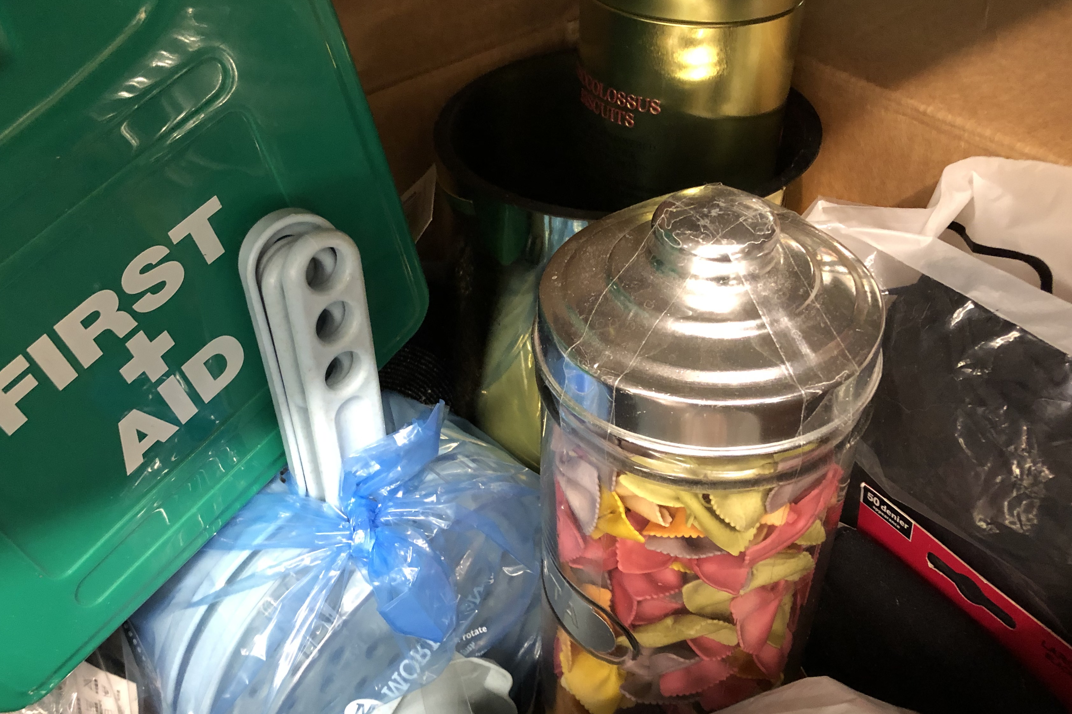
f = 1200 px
### Is the spot at pixel x=614, y=709 more remote from the camera than the glass storage jar?
(a) Yes
(b) No
a

### is the dark canister at pixel x=685, y=54 behind the metal domed jar lid at pixel x=710, y=327 depth-wise
(a) No
(b) Yes
b

### Looking at this photo, is the spot at pixel x=994, y=17 or the spot at pixel x=369, y=552 farther from where the picture was taken?
(a) the spot at pixel x=369, y=552
(b) the spot at pixel x=994, y=17
b

### What depth would a depth sensor at the camera report for the white plastic tag at pixel x=103, y=703?
(a) 45.5 centimetres
(b) 84.5 centimetres
(c) 156.8 centimetres
(d) 24.5 centimetres
a

### Given 100 centimetres, is the spot at pixel x=535, y=666 nearer the camera than that?
(a) No
(b) Yes
b

### In the actual world, the spot at pixel x=535, y=666 is how far from the dark canister at pixel x=685, y=54?
(a) 26.0 centimetres
(b) 49.8 centimetres
a

### distance the white plastic tag at pixel x=103, y=703 and the glass storage jar at pixel x=692, y=451
(a) 78.6 centimetres
(b) 14.0 centimetres
(c) 24.9 centimetres
(d) 44.2 centimetres
c

